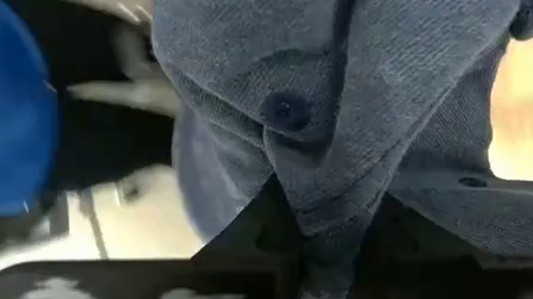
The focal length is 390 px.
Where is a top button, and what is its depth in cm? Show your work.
Position in the image: (287, 107)
Endpoints: (264, 111), (309, 111)
Size in the image = 309 - 264 = 45 px
Physical size ≈ 1.0 cm
Distance = focal length * physical size / size in the image = 390 * 1.0 / 45 = 8.7 cm
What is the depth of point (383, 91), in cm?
7.4
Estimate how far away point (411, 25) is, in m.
0.075
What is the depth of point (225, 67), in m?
0.091
